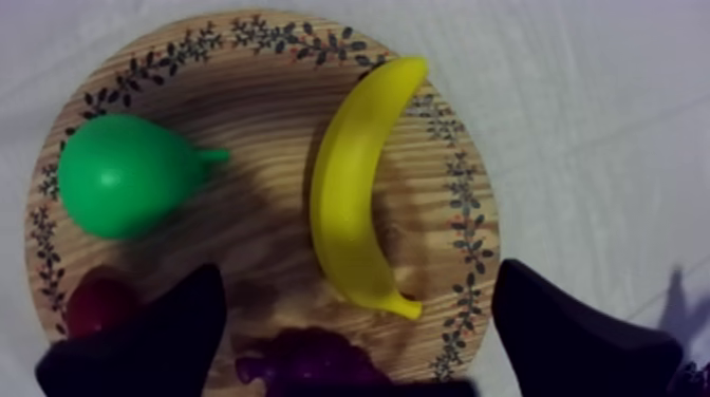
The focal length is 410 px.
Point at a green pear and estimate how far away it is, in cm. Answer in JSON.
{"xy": [122, 173], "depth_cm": 18.1}
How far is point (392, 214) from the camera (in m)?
0.264
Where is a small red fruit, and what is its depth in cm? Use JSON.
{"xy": [96, 301], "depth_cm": 20.2}
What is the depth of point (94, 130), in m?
0.176
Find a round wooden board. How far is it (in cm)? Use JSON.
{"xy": [466, 190], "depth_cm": 26.7}
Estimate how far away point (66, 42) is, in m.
0.223
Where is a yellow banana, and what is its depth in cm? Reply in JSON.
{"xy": [354, 202], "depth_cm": 23.2}
